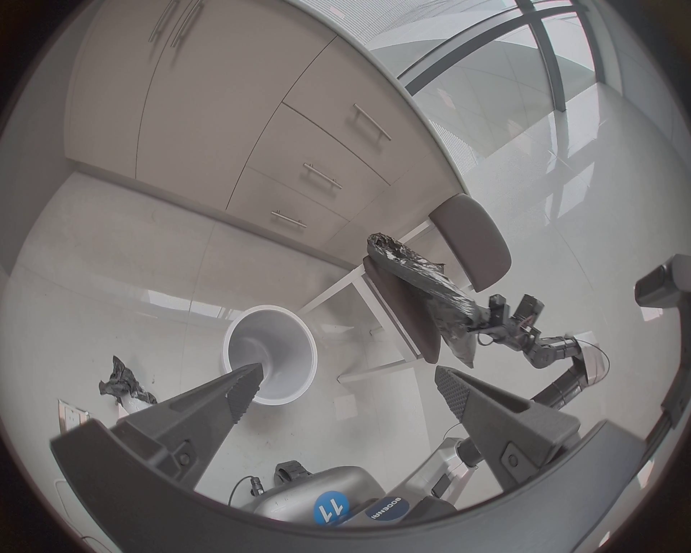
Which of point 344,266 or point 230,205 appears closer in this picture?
point 230,205

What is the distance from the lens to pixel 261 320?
0.46 metres

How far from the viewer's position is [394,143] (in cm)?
49.4

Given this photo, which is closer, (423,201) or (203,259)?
(203,259)

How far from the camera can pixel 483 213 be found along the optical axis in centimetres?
59.2

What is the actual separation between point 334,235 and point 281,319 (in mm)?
481

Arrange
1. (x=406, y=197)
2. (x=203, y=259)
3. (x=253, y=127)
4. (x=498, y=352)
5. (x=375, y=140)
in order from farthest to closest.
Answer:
(x=498, y=352) → (x=406, y=197) → (x=203, y=259) → (x=375, y=140) → (x=253, y=127)

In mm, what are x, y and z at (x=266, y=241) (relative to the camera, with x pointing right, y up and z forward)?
(-376, 170, 838)

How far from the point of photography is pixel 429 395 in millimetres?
1011

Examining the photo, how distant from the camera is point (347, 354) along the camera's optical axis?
856 mm

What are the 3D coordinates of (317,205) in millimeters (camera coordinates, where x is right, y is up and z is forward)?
(-104, 269, 675)

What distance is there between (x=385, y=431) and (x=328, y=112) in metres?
1.29

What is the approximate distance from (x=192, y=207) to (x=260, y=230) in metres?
0.31

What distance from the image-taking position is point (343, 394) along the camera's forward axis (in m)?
0.73

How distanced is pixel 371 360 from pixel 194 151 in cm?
114.4

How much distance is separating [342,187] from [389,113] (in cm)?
28.4

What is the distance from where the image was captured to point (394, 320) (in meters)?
0.53

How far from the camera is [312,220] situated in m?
0.73

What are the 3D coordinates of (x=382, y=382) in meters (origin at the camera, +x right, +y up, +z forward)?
(0.198, -0.569, 0.911)

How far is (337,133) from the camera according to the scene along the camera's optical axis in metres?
0.45

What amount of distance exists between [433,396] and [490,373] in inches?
15.28

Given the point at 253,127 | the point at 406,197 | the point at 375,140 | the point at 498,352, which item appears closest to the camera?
the point at 253,127
